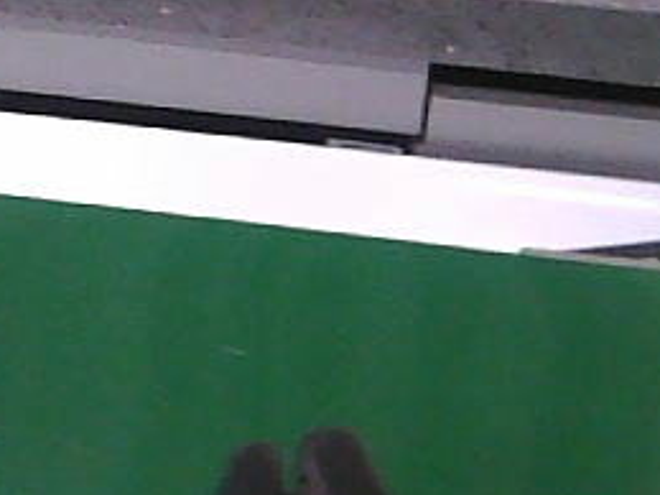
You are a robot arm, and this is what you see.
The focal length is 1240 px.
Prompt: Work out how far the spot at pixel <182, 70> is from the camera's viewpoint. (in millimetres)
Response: That's 626 millimetres.

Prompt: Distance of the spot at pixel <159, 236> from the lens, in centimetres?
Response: The depth is 45.2 centimetres.

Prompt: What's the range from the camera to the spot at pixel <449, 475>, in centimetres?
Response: Estimated at 37.0 centimetres.

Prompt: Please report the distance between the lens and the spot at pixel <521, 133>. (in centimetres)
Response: Looks like 63.3 centimetres.

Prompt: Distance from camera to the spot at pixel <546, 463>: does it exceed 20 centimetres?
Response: Yes

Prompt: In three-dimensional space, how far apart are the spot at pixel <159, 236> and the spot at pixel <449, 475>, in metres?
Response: The distance is about 0.146 metres.

